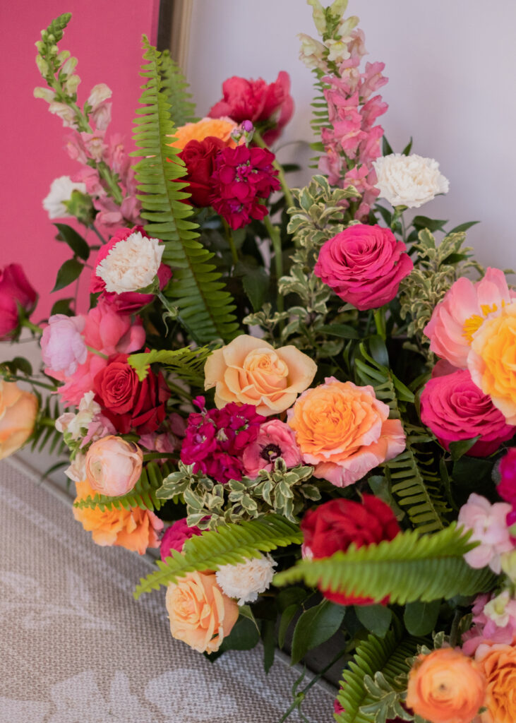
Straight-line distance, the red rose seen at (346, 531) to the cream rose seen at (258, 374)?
7.2 inches
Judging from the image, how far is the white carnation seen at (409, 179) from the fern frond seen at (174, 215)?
7.6 inches
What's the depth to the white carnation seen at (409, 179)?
29.6 inches
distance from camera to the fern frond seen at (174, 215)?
30.4 inches
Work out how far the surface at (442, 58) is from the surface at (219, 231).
10.3 inches
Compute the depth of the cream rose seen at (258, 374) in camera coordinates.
28.7 inches
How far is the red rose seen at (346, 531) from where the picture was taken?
23.0 inches
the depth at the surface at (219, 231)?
36.1 inches
